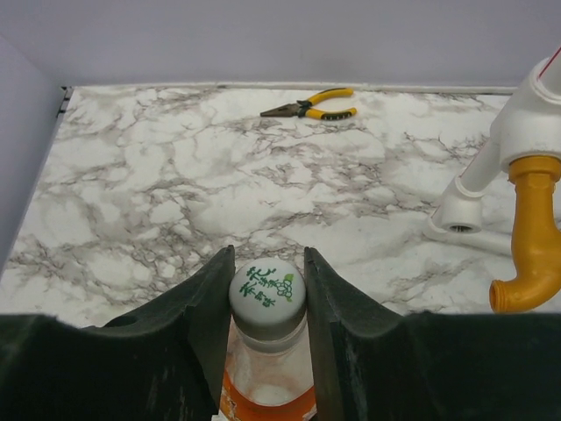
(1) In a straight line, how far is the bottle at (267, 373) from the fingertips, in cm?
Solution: 5
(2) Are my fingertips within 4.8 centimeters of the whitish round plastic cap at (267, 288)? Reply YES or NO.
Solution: YES
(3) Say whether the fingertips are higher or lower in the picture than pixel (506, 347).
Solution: higher
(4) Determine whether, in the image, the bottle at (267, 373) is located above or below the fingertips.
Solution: below
